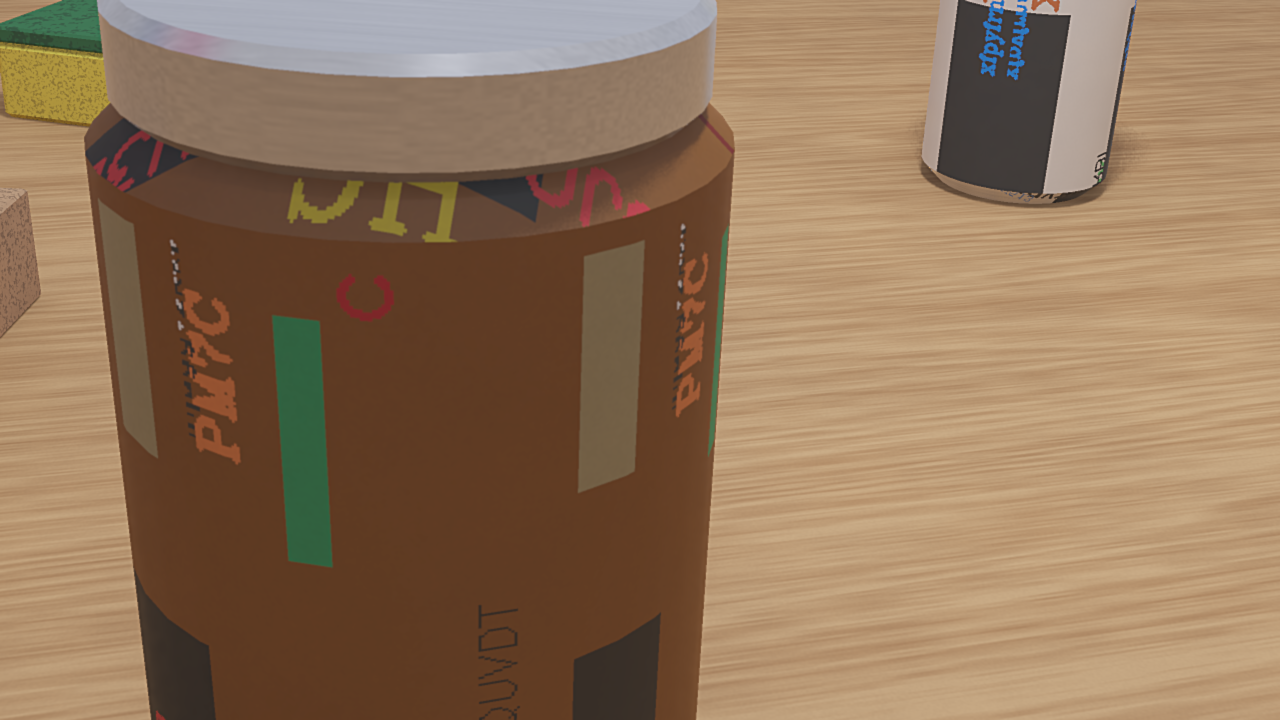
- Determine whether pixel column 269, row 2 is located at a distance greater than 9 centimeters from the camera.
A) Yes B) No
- A
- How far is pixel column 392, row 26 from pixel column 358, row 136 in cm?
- 1.7 centimeters
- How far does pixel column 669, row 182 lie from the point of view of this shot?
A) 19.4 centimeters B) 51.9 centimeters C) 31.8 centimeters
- A
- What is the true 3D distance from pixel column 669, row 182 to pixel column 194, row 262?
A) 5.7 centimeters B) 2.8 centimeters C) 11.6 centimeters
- A
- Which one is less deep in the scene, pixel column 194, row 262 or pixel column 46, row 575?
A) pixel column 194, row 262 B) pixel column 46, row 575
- A
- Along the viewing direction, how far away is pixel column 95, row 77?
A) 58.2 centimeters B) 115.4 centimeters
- A
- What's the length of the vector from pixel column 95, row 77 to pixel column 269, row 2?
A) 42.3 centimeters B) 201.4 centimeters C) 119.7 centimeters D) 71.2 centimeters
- A
